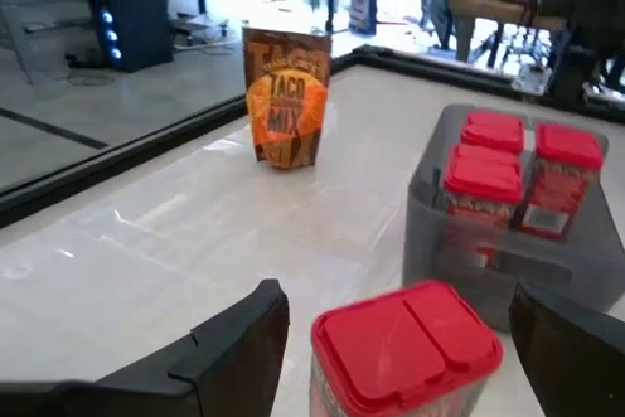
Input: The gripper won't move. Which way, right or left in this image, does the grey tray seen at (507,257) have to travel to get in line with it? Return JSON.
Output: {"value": "left"}
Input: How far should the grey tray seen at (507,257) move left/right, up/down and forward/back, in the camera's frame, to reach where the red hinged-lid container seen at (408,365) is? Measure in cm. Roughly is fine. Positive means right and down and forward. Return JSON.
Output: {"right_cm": -7, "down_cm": 3, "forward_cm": -10}
